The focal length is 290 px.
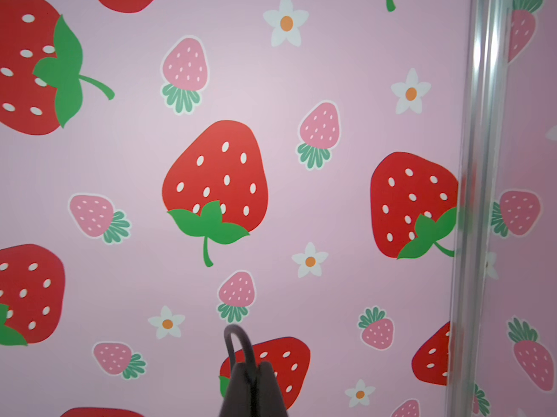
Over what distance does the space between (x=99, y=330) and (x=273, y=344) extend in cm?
31.2

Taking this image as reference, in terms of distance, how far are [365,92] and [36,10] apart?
478 mm

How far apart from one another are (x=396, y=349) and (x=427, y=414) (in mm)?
182

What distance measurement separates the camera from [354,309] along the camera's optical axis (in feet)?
1.805

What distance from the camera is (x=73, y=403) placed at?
490 millimetres

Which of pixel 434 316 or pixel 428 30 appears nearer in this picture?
pixel 428 30

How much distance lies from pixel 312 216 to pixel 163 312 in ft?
1.000

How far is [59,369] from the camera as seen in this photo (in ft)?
1.549

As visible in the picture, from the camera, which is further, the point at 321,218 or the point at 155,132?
the point at 321,218

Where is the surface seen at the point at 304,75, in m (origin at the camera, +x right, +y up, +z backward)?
(0.038, 0.188, -0.446)

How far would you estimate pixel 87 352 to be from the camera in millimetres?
476

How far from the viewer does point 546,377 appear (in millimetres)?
445

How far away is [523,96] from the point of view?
1.392ft

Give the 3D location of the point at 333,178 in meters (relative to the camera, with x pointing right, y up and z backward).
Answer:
(0.089, 0.046, -0.489)

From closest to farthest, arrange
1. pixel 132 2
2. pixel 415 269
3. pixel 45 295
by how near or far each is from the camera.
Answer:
pixel 132 2
pixel 45 295
pixel 415 269

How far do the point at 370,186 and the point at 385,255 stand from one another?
0.126 m

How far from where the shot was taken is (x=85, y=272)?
446 millimetres

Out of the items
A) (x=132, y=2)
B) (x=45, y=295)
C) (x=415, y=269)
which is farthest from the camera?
(x=415, y=269)

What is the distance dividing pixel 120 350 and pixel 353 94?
1.875ft

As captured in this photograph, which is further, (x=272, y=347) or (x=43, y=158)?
(x=272, y=347)

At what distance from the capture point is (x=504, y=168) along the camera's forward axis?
0.468 m

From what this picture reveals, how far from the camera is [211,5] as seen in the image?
0.403 metres

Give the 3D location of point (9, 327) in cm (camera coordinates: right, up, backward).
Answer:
(-45.6, -18.9, -44.0)
